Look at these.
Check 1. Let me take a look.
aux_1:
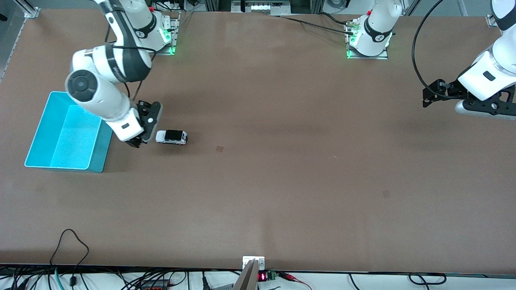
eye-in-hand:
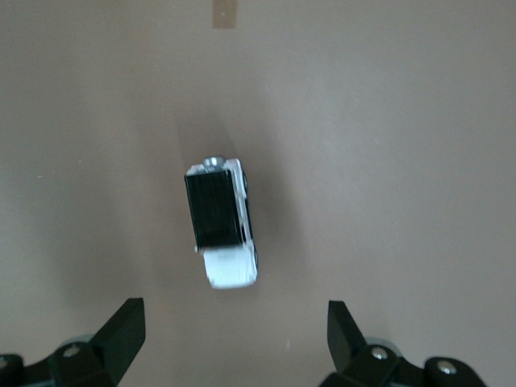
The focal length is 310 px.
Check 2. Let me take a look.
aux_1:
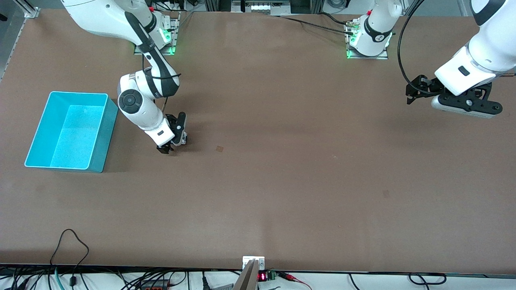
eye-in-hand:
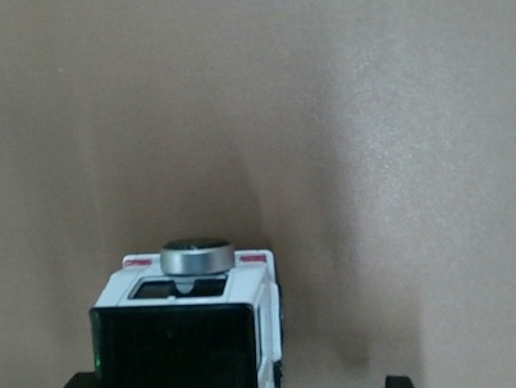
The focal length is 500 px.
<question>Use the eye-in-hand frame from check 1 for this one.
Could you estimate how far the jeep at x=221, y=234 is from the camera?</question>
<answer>25.2 centimetres or so.</answer>
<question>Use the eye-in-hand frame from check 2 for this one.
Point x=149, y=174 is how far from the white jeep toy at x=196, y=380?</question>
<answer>The distance is about 7.6 centimetres.</answer>
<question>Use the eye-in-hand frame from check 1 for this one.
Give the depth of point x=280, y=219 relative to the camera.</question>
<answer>The camera is 32.5 centimetres from point x=280, y=219.</answer>
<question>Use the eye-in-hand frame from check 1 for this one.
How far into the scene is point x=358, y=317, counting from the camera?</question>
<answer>Approximately 33.5 centimetres.</answer>
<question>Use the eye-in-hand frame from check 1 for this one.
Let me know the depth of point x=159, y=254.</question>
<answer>It's about 34.0 centimetres away.</answer>
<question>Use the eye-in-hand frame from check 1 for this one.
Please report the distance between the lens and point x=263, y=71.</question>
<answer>Close to 30.4 centimetres.</answer>
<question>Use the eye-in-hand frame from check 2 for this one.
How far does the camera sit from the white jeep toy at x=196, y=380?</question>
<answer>12.7 centimetres or so.</answer>
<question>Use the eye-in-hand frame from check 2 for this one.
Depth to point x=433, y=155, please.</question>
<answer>The camera is 16.8 centimetres from point x=433, y=155.</answer>
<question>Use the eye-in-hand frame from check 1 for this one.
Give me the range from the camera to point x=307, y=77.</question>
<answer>It's about 30.2 centimetres away.</answer>
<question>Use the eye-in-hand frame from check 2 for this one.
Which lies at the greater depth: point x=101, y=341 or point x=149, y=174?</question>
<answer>Point x=149, y=174 is the more distant one.</answer>
